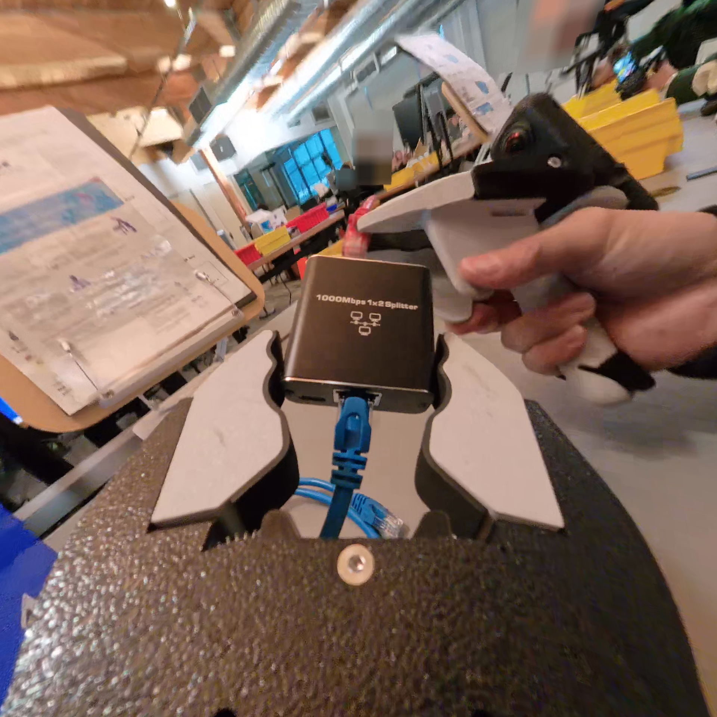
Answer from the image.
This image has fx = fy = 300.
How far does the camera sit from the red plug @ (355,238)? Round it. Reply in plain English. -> The camera is 15 cm from the red plug @ (355,238).
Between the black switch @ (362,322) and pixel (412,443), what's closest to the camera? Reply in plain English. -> Closer: the black switch @ (362,322)
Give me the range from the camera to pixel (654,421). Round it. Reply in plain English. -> It's 18 cm away.
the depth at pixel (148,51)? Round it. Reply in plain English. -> It's 351 cm away.
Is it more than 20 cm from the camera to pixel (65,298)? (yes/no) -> Yes.
